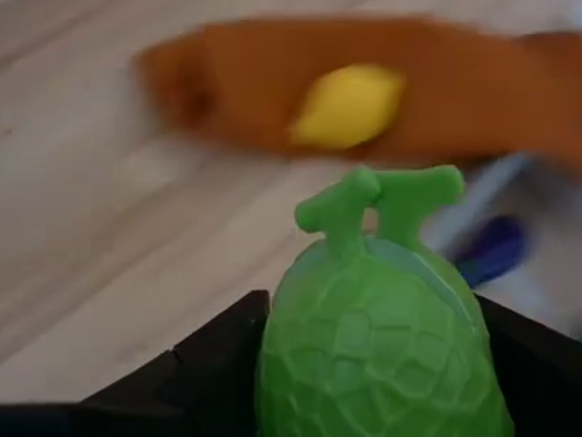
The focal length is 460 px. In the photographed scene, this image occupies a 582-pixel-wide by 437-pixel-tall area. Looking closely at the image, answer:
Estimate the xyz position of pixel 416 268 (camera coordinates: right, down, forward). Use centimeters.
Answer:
(2.3, 0.9, 8.3)

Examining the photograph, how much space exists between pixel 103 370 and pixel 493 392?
22.1cm

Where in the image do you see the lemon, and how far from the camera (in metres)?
(350,104), 0.258 metres

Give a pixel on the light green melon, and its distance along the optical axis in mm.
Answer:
(383, 353), 69 mm

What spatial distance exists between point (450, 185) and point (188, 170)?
0.202 m

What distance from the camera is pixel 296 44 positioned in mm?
272

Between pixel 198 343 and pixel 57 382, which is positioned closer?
pixel 198 343

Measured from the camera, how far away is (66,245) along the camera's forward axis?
24.1 cm

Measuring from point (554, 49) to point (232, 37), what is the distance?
0.229m

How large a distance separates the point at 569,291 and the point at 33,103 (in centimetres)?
39.2

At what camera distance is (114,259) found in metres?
0.248

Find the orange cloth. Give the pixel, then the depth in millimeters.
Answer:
[504,83], 269 millimeters

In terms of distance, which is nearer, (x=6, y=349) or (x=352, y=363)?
(x=352, y=363)

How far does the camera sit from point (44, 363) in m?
0.235

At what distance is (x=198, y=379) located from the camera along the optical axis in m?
0.065

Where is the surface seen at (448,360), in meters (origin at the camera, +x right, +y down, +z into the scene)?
(0.025, 0.022, 0.070)

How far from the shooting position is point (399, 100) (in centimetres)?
27.8

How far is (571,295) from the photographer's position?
1.175 feet

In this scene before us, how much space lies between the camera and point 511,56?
0.281 meters

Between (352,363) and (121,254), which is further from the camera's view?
(121,254)
